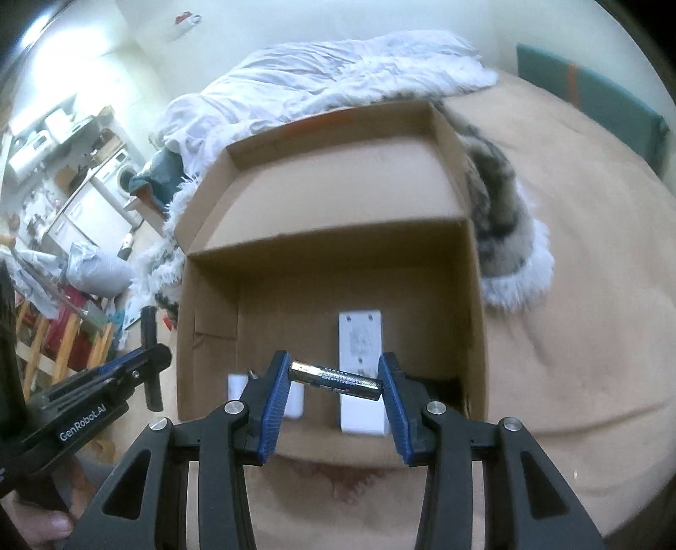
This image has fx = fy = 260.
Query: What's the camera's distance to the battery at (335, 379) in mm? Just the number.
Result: 114
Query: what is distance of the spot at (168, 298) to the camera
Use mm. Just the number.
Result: 329
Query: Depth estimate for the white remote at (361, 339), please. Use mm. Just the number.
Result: 262
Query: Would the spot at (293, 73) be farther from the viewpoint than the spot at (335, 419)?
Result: Yes.
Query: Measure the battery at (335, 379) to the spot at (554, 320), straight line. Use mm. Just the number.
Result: 289
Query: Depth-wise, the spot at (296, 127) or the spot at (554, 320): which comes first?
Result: spot at (554, 320)
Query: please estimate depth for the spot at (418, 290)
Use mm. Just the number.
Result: 275
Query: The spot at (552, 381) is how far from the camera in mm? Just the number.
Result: 201
